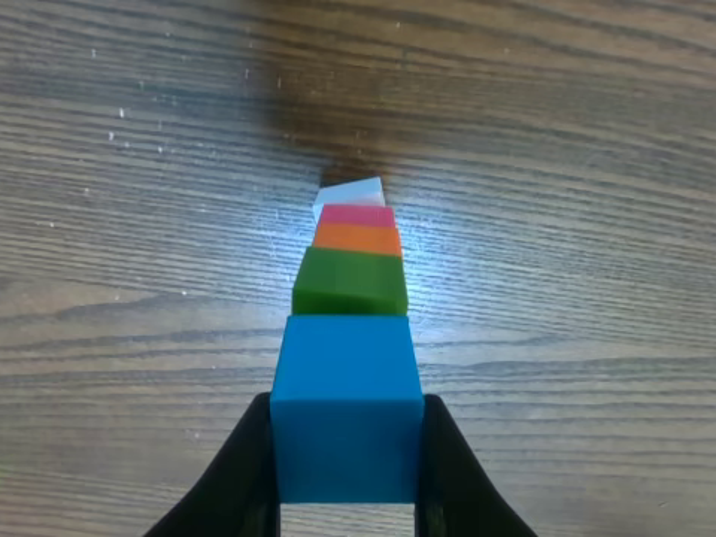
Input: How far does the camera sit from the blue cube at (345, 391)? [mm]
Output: 86 mm
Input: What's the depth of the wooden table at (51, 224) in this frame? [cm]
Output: 21.0 cm
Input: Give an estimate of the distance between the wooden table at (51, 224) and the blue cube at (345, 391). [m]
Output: 0.186 m
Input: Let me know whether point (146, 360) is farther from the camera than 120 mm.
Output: Yep
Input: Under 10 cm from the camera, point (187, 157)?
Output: Nope
